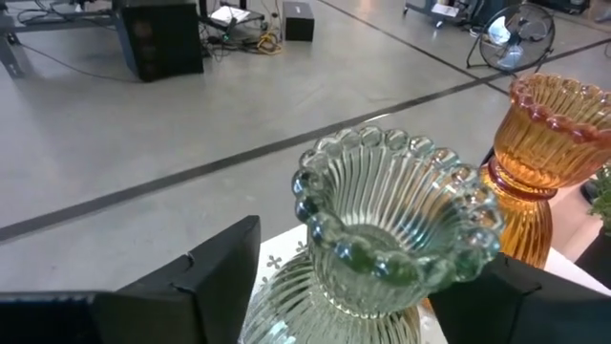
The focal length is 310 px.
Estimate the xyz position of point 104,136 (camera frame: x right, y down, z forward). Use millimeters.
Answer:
(-1118, -215, 1683)

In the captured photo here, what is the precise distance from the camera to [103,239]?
48.52 inches

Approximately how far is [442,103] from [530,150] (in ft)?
8.083

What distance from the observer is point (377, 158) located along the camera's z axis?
0.084m

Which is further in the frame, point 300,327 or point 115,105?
point 115,105

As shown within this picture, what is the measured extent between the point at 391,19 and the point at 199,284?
4230 millimetres

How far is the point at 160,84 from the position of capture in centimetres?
212.6

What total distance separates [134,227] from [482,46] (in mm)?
3238

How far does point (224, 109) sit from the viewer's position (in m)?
1.977

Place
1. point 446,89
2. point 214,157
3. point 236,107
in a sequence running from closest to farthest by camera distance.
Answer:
point 214,157, point 236,107, point 446,89

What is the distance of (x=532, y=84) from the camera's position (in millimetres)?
105

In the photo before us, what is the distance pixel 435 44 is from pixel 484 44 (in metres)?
0.488

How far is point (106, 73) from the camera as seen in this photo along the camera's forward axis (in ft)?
7.078

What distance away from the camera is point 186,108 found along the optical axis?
194.7 cm

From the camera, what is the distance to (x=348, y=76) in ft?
8.136

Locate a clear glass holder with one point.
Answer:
(383, 229)

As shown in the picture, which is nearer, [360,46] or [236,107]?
[236,107]

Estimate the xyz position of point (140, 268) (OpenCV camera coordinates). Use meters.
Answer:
(-0.633, 0.351, 1.161)
